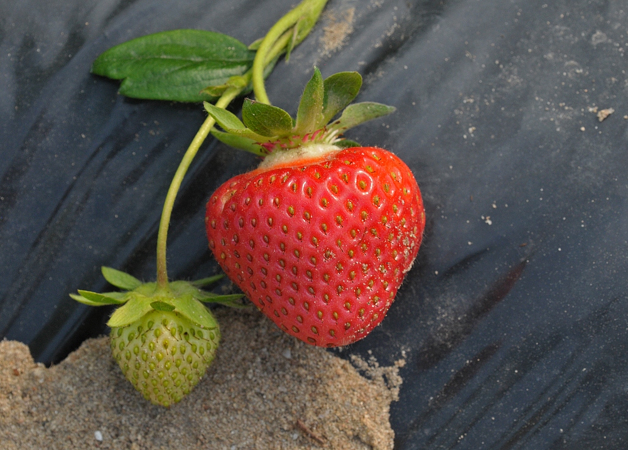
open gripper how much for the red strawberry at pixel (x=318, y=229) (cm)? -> 3.9 centimeters
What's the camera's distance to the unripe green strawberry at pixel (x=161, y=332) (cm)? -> 14.6 centimeters
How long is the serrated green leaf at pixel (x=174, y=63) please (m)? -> 0.034 meters
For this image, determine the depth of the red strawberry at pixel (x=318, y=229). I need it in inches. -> 5.4 inches
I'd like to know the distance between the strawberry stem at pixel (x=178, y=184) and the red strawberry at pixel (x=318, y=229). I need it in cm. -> 3.1 centimeters
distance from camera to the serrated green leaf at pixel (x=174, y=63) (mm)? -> 165 millimeters
